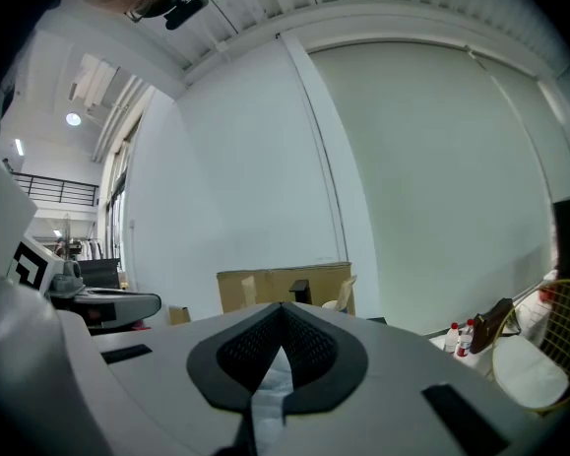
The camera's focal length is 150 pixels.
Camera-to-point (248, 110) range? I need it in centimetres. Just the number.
71.4
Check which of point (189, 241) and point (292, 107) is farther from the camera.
point (189, 241)
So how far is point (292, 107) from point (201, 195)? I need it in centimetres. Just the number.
68.5
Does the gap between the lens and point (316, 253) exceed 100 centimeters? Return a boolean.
False
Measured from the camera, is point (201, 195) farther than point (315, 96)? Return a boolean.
True
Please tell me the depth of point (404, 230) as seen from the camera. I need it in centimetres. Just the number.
55.2
